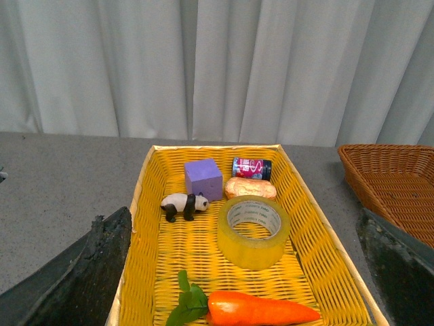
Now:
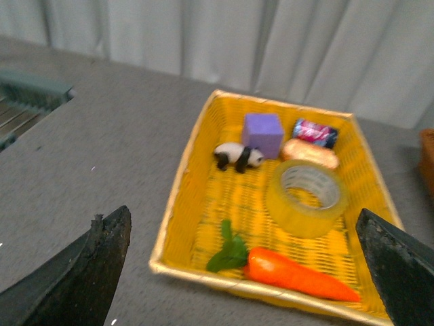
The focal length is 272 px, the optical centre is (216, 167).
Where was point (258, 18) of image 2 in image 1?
[180, 76]
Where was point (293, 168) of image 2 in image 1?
[236, 206]
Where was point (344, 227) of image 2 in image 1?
[293, 250]
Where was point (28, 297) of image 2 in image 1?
on the gripper
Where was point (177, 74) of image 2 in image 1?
[114, 136]
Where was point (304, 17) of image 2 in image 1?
[219, 70]
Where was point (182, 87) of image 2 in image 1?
[121, 148]
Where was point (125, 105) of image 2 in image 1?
[64, 176]
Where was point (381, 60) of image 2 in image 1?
[292, 95]
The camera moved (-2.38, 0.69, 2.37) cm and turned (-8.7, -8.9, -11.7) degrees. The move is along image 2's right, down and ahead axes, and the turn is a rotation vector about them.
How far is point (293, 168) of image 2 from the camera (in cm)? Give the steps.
In image 1: (236, 206)
Lens distortion: small
Corrected for the turn = (236, 206) rotated by (8.7, 8.9, 11.7) degrees = (274, 173)
Shift in x = 274 - 293 = -19 px
Pixels from centre = 274 - 216 = 58 px
Depth = (focal length * move right - pixels from centre * move ahead) / shift = (272 * (-2.38) - 58 * 2.37) / (-19) = (-647.36 - 137.46) / (-19) = -784.82 / (-19) = 41.3 cm
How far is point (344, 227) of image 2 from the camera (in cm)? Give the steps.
In image 1: (293, 250)
Lens distortion: small
Corrected for the turn = (293, 250) rotated by (8.7, 8.9, 11.7) degrees = (322, 228)
Shift in x = 322 - 344 = -22 px
Pixels from centre = 322 - 216 = 106 px
Depth = (focal length * move right - pixels from centre * move ahead) / shift = (272 * (-2.38) - 106 * 2.37) / (-22) = (-647.36 - 251.22) / (-22) = -898.58 / (-22) = 40.8 cm
